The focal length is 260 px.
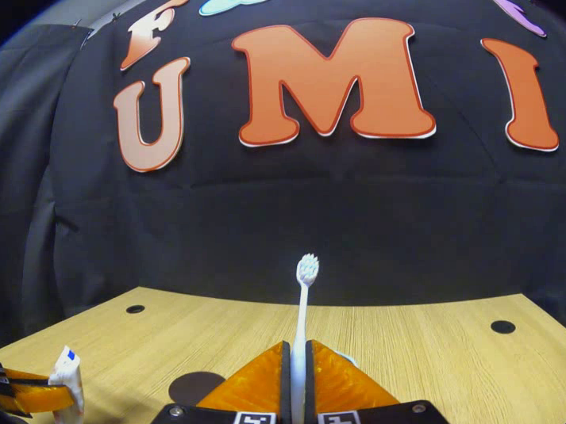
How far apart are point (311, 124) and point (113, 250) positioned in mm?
597

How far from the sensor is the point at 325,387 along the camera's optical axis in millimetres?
80

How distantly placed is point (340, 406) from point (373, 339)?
1.236 ft

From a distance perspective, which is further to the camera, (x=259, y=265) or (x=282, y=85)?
(x=259, y=265)

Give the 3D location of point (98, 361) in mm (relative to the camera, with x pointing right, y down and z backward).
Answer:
(-355, 301, -293)

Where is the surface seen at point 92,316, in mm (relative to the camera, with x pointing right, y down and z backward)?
(-517, 296, -477)

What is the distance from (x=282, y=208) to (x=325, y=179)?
10.5 cm

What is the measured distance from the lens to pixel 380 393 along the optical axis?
0.07m

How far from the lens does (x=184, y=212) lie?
56.4 cm

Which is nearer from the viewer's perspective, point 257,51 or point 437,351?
point 437,351

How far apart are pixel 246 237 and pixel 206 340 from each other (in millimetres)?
257

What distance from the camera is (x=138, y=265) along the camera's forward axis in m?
0.60

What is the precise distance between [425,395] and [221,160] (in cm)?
57.4

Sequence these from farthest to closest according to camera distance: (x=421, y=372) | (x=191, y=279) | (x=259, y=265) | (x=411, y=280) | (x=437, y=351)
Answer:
(x=191, y=279) → (x=259, y=265) → (x=411, y=280) → (x=437, y=351) → (x=421, y=372)

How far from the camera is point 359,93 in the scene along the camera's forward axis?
382 millimetres

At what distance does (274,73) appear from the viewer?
41.1 cm

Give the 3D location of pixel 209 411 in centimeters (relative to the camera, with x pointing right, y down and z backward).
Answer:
(-2.6, 7.4, -5.6)

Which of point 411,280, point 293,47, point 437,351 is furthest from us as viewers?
point 411,280

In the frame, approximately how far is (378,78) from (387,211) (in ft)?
0.91

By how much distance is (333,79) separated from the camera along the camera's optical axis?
386mm

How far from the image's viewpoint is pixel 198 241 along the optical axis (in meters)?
0.58

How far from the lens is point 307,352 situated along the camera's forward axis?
116 mm

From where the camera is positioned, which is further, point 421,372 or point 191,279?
point 191,279
